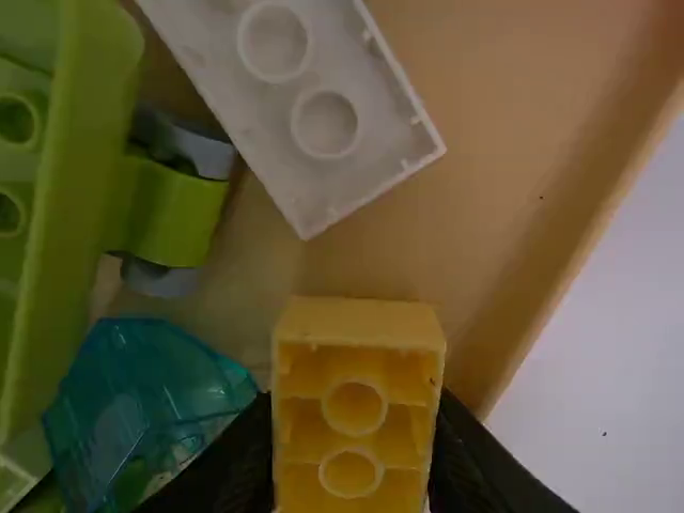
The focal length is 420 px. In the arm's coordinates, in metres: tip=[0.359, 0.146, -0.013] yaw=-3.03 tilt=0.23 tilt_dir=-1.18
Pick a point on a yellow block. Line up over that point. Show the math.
Yellow block: at (359, 374)
Spot straight below the gripper: (353, 412)
Offset right in the picture ≈ 0.002 m
Offset up in the picture ≈ 0.018 m
Picture right, in the arm's axes = (cos(yaw), sin(yaw)) = (cos(-3.03), sin(-3.03)) = (-0.994, -0.111)
Picture up, in the arm's axes = (-sin(yaw), cos(yaw)) = (0.111, -0.994)
Move = offset right × picture right + offset up × picture up = 0.002 × (-0.994, -0.111) + 0.018 × (0.111, -0.994) = (0.000, -0.018) m
New position = tip + move = (0.359, 0.146) + (0.000, -0.018) = (0.359, 0.128) m
Length of the move = √(0.000² + (-0.018)²) = 0.018 m
Lined up before the move (within 0.02 m)? 0.018 < 0.02, so yes
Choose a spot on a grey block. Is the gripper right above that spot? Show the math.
Grey block: at (289, 102)
Spot straight below the gripper: (353, 412)
Offset right in the picture ≈ -0.012 m
Offset up in the picture ≈ 0.066 m
Picture right, in the arm's axes = (cos(yaw), sin(yaw)) = (cos(-3.03), sin(-3.03)) = (-0.994, -0.111)
Picture up, in the arm's axes = (-sin(yaw), cos(yaw)) = (0.111, -0.994)
Move = offset right × picture right + offset up × picture up = -0.012 × (-0.994, -0.111) + 0.066 × (0.111, -0.994) = (0.019, -0.064) m
New position = tip + move = (0.359, 0.146) + (0.019, -0.064) = (0.378, 0.082) m
Length of the move = √(0.019² + (-0.064)²) = 0.067 m
Lined up (within 0.02 m)? 0.067 ≥ 0.02, so no
